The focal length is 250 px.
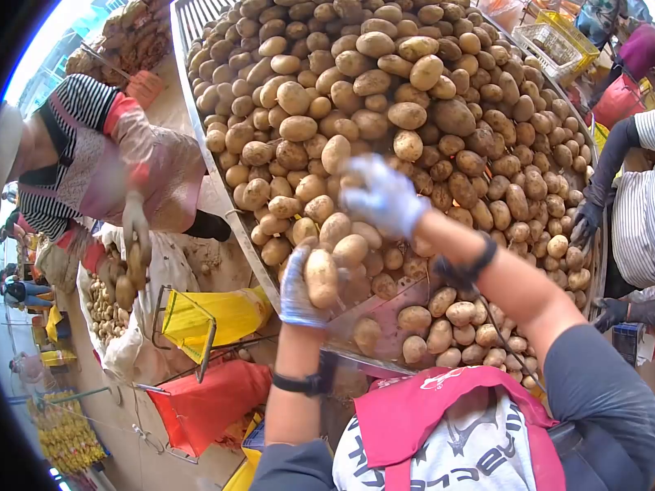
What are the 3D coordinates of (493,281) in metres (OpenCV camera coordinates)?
(0.199, 0.044, 0.254)

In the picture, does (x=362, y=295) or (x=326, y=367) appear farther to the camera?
(x=362, y=295)

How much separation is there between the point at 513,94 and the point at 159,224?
121.2cm

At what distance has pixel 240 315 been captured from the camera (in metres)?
0.97

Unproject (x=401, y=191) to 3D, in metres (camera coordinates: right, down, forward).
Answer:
(0.089, -0.066, 0.293)

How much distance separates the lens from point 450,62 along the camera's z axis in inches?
16.36

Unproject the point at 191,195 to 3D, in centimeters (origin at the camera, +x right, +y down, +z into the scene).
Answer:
(-61.3, -21.7, 99.3)

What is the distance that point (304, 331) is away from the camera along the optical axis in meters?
0.33

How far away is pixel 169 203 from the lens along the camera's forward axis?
0.86 m

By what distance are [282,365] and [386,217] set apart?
0.24 meters

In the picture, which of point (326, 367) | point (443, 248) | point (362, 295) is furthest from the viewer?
point (362, 295)

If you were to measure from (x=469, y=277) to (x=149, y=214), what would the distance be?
3.224 ft

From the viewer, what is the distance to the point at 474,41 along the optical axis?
35.1 centimetres

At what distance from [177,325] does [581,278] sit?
123.4 cm

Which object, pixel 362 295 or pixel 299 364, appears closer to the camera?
pixel 299 364

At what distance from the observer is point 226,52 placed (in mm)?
523

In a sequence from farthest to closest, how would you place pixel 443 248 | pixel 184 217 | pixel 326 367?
pixel 184 217 > pixel 326 367 > pixel 443 248

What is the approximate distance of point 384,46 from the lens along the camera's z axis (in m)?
0.34

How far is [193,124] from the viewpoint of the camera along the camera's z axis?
22.40 inches

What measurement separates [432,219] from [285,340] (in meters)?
0.25

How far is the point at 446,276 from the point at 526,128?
0.48 m

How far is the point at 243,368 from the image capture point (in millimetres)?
1275
